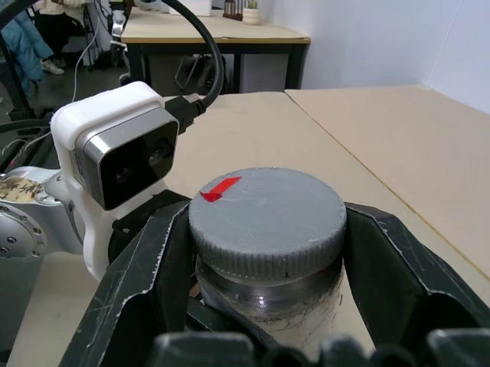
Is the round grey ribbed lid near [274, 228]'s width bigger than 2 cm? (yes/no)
yes
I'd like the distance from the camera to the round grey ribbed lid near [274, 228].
roughly 82 mm
